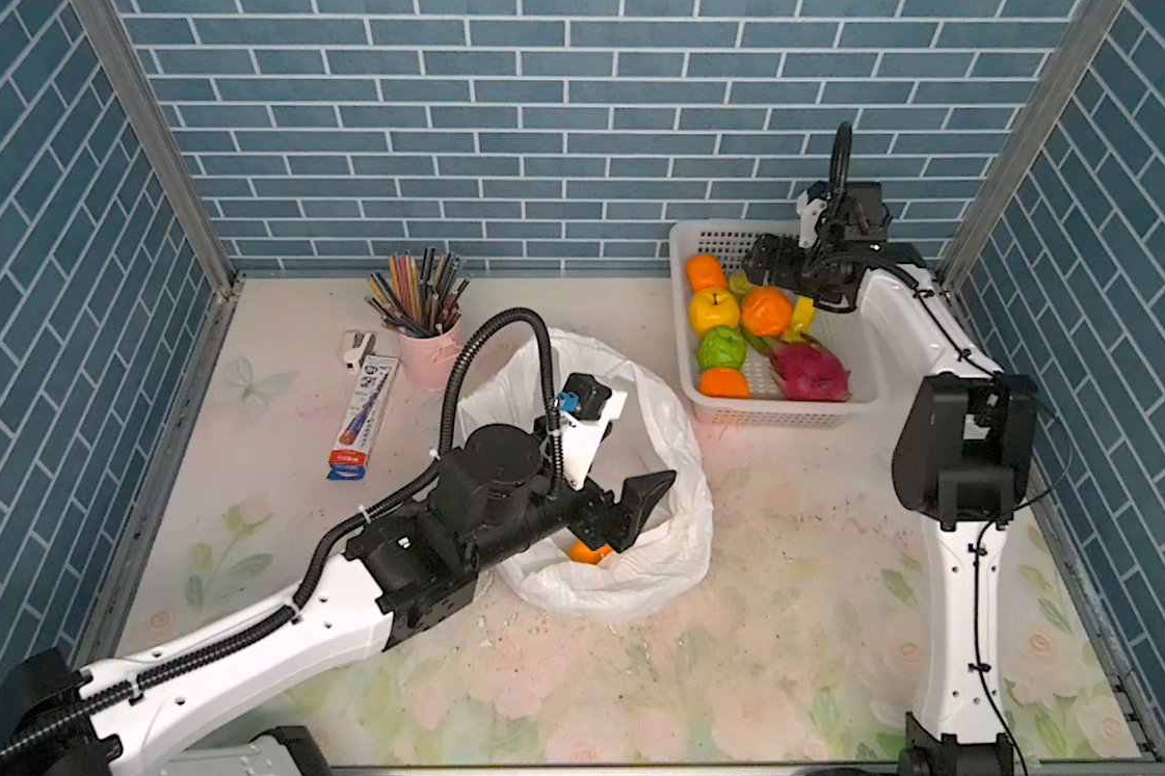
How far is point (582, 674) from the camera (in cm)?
84.4
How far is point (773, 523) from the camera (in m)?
0.967
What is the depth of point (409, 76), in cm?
100.3
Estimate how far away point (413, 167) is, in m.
1.116
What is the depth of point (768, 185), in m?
1.135
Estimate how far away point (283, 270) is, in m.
1.274
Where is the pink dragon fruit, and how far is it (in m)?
(804, 372), 1.022 m
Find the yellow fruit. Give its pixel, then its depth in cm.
(715, 308), 110.3 cm
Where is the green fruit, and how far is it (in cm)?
(722, 346), 106.1 cm
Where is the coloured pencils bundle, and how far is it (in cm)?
(405, 291), 103.0 cm
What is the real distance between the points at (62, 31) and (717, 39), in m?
0.778
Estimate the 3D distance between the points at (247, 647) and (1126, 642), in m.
0.984
